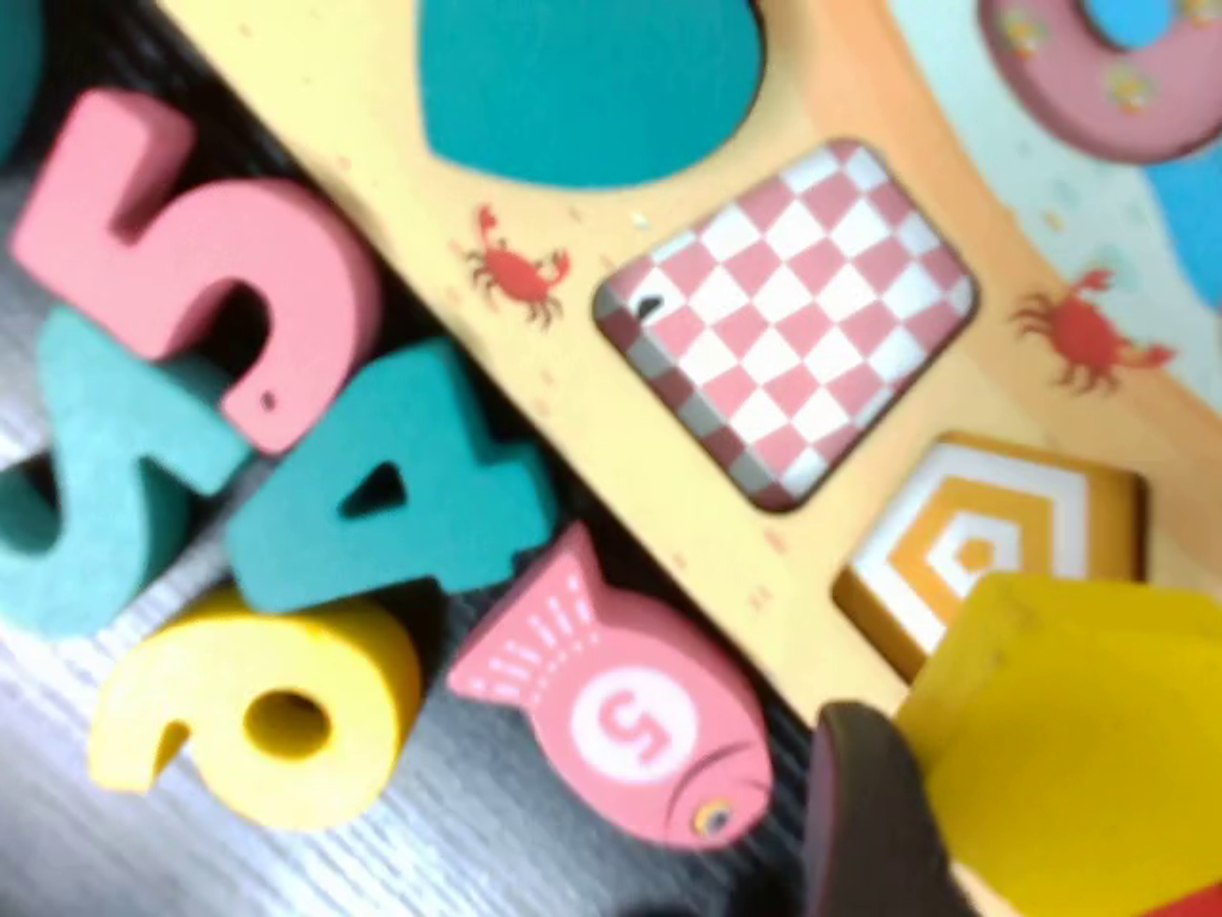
**Question:** I need the width of the pink fish.
a. 1.4 centimeters
b. 0.4 centimeters
c. 2.5 centimeters
d. 0.7 centimeters
**Answer:** c

**Question:** Report the longest visible dimension of the pink fish.
a. 2.1 centimeters
b. 4.3 centimeters
c. 1.0 centimeters
**Answer:** b

**Question:** Along the viewing direction, how far away is the pink fish?
a. 14.2 centimeters
b. 8.5 centimeters
**Answer:** a

